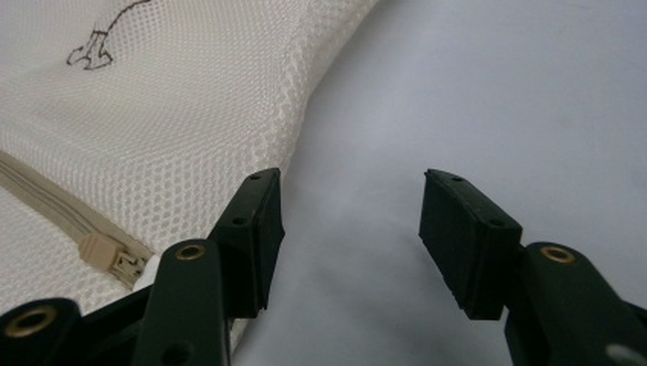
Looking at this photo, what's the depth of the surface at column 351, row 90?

160 millimetres

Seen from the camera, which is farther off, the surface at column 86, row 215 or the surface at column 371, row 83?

the surface at column 371, row 83

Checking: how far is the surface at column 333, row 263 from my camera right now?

117 millimetres

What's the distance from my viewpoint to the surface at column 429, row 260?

112 millimetres

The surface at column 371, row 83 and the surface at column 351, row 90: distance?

10 millimetres

